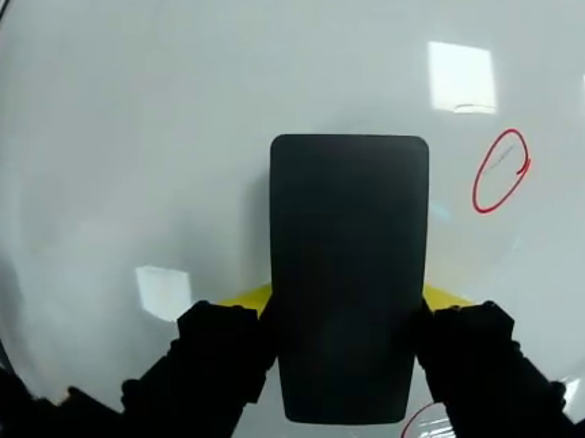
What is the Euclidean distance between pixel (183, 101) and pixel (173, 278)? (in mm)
84mm
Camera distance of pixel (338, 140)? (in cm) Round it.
That's 8cm.
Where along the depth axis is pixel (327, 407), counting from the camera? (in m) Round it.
About 0.09m.
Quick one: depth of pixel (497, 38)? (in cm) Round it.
9cm from the camera.
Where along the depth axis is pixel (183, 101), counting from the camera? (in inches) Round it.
Its depth is about 5in.
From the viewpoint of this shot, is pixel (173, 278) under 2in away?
no
